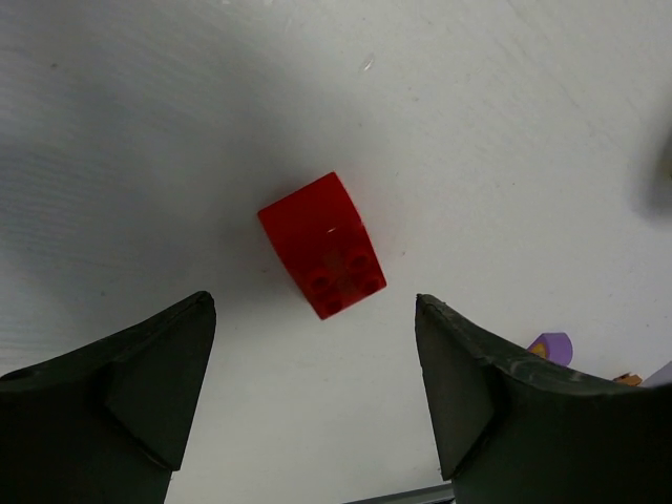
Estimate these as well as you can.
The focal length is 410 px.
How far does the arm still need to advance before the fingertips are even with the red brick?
1.2 centimeters
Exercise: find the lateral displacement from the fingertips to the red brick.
right 0.4 centimeters
